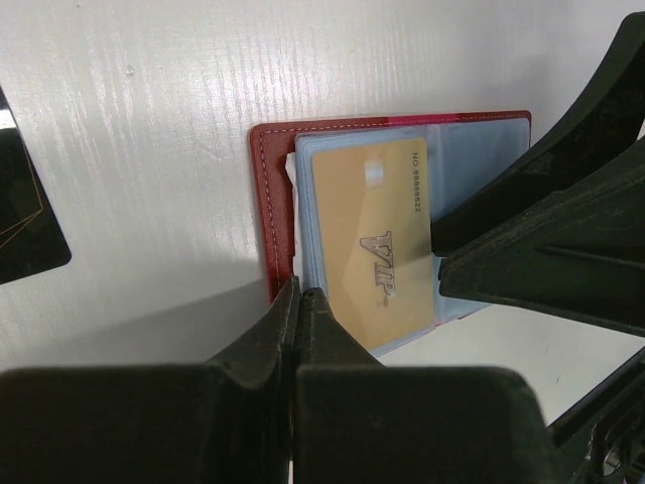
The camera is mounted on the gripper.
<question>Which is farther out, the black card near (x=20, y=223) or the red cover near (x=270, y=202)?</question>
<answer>the red cover</answer>
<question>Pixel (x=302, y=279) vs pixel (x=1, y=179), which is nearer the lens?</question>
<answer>pixel (x=1, y=179)</answer>
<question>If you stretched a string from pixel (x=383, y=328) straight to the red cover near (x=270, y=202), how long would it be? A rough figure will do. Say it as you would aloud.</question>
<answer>seven centimetres</answer>
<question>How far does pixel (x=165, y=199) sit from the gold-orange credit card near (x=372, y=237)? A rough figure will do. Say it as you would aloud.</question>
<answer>eight centimetres</answer>
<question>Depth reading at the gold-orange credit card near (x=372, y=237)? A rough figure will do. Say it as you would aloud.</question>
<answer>sixteen centimetres</answer>
